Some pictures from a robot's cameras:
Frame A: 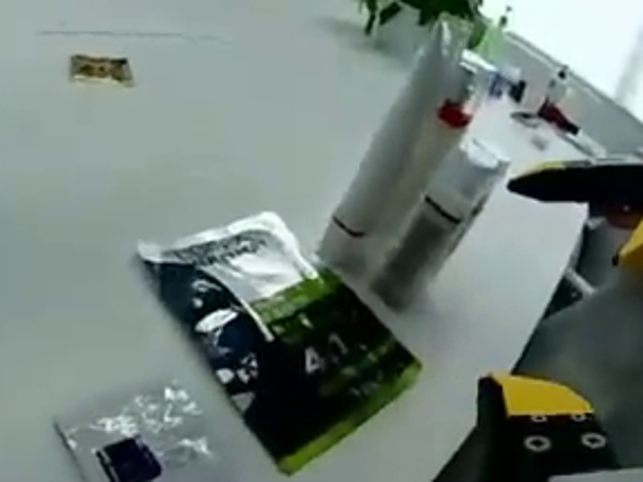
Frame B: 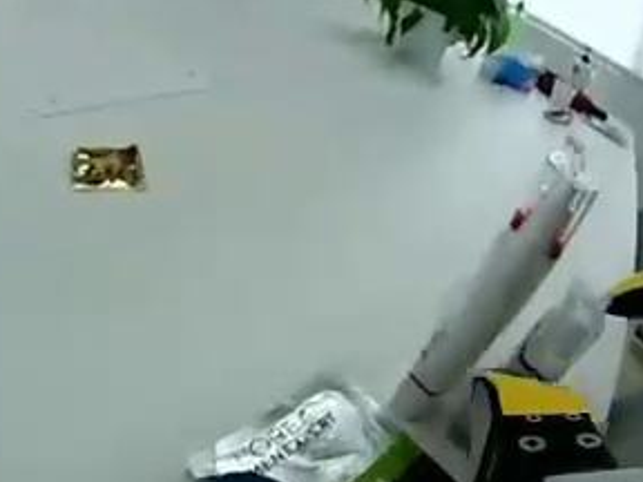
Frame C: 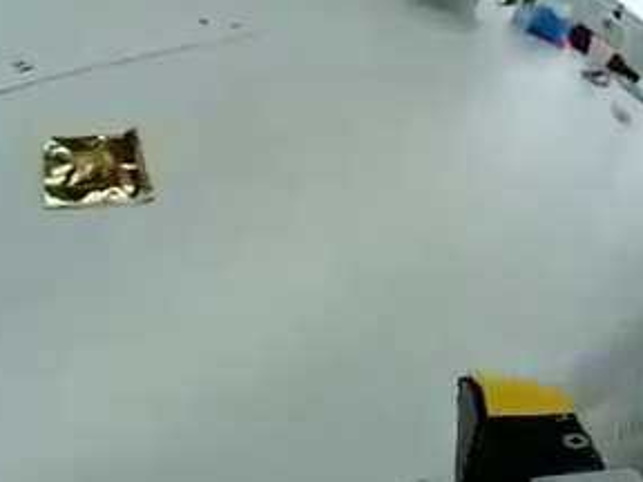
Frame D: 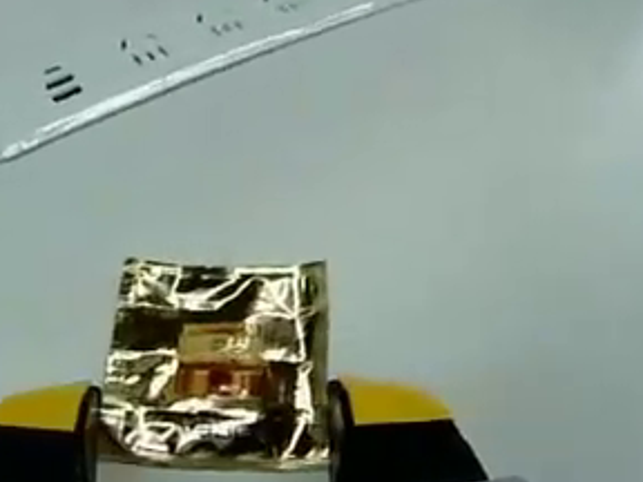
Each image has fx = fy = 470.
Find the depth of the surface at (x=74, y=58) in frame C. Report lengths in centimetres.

32.9

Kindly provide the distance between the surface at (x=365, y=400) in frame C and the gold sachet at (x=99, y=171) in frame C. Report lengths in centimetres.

20.2

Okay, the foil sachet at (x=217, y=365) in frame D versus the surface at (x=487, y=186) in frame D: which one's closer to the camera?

foil sachet at (x=217, y=365) in frame D

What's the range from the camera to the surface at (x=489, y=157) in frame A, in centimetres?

29.1

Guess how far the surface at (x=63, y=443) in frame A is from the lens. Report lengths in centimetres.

16.9

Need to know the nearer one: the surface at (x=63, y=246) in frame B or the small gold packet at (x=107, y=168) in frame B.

surface at (x=63, y=246) in frame B

